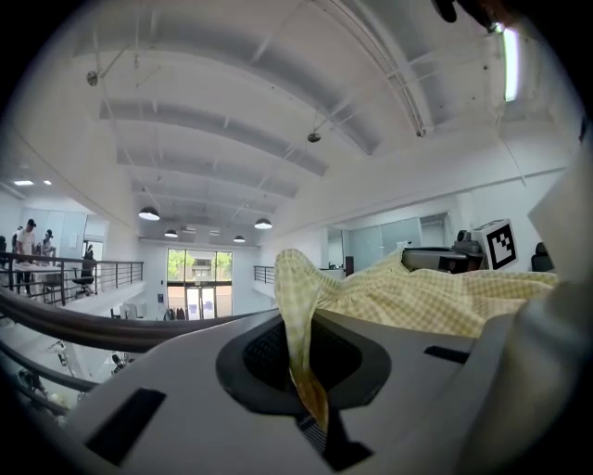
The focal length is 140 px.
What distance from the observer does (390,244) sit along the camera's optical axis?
4.214 m

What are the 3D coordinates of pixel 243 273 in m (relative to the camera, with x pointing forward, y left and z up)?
(6.890, 2.761, -1.822)

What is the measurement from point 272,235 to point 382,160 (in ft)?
16.190

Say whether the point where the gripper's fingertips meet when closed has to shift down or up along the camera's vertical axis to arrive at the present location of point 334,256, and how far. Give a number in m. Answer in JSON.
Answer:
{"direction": "down", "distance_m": 0.705}

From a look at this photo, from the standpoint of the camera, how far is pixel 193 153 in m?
2.788

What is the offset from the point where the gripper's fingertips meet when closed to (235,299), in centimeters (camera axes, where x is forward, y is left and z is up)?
(644.9, 313.3, -309.7)

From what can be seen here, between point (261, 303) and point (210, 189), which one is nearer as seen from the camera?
point (210, 189)

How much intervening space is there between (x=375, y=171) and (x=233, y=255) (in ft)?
22.351

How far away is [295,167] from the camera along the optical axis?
3752 mm

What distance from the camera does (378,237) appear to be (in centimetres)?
456.8

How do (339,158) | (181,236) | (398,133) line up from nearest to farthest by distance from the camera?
(398,133) < (339,158) < (181,236)

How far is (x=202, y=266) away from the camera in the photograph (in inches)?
246.10

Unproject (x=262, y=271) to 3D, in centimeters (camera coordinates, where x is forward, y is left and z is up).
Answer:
(667.9, 166.2, -163.7)

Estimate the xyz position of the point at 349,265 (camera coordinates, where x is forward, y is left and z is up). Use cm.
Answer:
(341.5, -136.1, -70.8)

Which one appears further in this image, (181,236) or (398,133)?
(181,236)

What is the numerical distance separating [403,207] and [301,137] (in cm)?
268.4

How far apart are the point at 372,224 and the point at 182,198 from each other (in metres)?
6.785

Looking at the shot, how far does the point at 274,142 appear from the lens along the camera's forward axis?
288.7 cm

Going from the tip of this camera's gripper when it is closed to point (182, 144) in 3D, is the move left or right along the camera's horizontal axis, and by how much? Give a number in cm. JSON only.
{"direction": "left", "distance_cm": 272.7}

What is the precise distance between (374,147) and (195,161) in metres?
4.672

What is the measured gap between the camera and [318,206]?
166.49 inches

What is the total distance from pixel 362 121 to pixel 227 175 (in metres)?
3.726

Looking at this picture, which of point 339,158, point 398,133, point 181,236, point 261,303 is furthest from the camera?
point 261,303

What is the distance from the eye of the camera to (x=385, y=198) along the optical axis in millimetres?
2725

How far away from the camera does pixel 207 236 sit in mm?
5650

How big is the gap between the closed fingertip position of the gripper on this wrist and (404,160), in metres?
3.602
